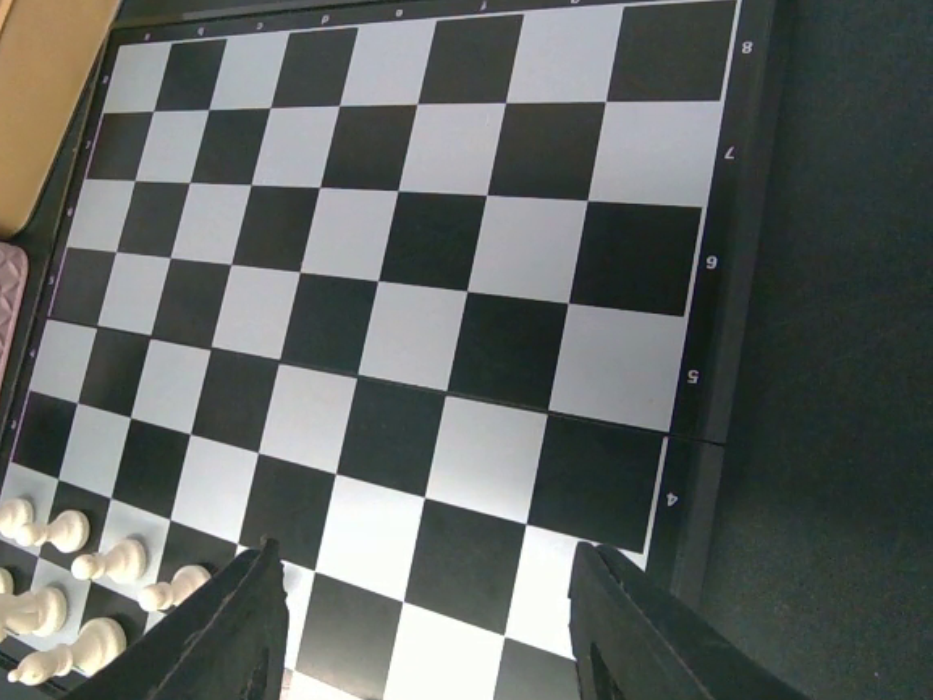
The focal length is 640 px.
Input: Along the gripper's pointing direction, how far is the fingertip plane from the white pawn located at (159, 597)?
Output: About 7.2 cm.
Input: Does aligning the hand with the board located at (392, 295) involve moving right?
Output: No.
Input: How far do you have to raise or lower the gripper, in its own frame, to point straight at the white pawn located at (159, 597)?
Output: 8.2 cm down.
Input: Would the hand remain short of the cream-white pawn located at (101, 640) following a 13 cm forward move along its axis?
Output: No.
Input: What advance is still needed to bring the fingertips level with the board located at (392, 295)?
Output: About 12.4 cm.
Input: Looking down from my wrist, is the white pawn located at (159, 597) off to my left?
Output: Yes.
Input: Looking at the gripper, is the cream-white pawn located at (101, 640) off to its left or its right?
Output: Left.
